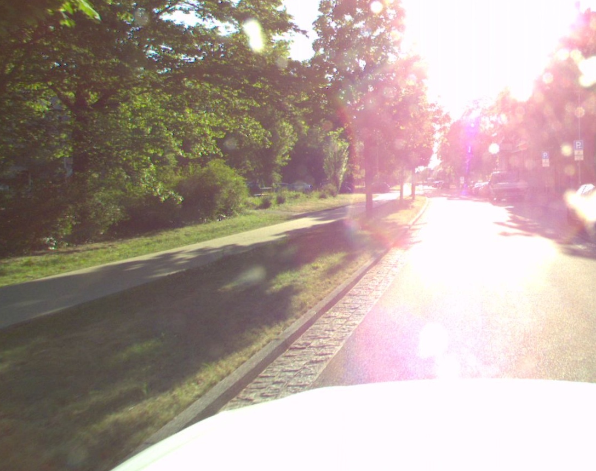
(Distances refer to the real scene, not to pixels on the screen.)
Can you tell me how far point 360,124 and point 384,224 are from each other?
12.3ft

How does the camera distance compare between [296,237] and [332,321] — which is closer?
[332,321]

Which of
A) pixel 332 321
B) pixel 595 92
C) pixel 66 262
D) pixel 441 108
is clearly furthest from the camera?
pixel 595 92

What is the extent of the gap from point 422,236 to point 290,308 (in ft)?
28.9

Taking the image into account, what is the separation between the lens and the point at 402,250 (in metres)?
12.8

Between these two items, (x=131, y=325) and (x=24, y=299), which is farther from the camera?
(x=24, y=299)

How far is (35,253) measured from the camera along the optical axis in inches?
478

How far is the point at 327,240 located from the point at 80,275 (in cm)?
579

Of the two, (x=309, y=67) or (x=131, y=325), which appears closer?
(x=131, y=325)

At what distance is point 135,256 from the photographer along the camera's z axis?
535 inches

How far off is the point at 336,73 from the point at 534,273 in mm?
10230

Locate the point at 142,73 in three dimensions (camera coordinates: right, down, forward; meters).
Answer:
(-2.24, -2.50, 9.09)

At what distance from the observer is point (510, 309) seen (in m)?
6.49

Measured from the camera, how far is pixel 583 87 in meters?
31.4

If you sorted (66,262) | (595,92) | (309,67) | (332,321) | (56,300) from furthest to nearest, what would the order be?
(595,92), (309,67), (66,262), (56,300), (332,321)

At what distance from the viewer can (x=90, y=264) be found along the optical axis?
488 inches

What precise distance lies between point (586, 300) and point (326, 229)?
12.0 metres

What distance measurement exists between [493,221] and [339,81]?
24.6 ft

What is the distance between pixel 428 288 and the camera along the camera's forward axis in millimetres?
8236

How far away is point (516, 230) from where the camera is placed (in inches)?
603

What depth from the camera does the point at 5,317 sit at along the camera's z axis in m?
8.11

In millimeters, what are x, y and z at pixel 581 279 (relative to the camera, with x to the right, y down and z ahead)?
(4564, 782, 7911)

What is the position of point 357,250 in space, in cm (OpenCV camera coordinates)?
(146, 35, 1272)
